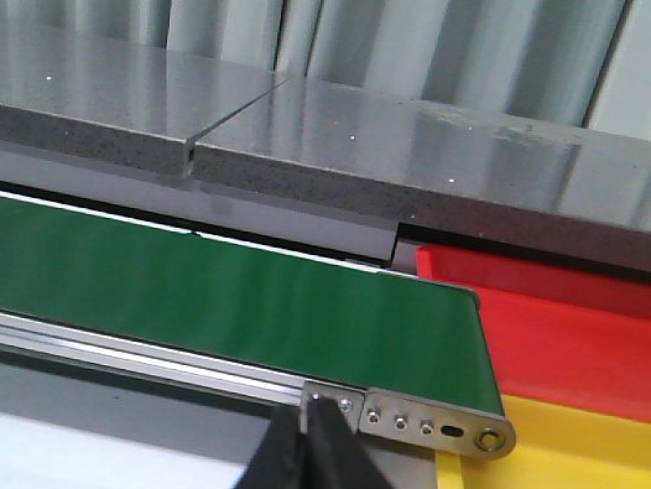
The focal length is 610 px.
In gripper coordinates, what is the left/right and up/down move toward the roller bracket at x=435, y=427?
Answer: right 0.067 metres; down 0.114 metres
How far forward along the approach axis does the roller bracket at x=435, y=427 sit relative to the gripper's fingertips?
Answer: around 0.179 metres
